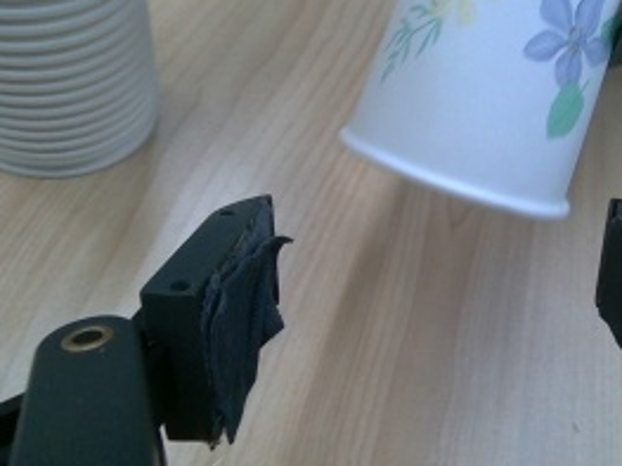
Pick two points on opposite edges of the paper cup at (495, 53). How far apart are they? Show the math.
Physical size ≈ 5.2 cm
Edge pixels: (389, 24), (599, 83)
Size in the image = √((599 - 389)² + (83 - 24)²) = 218 px
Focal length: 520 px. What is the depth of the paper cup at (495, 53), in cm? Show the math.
Depth = focal length × physical size / size in the image = 520 × 5.2 / 218 = 12.4 cm
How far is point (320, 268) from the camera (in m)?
0.20
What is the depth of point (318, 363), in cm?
18.1
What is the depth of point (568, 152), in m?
0.12
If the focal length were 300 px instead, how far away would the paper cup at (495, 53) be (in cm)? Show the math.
Depth = focal length × physical size / size in the image = 300 × 5.2 / 218 = 7.2 cm
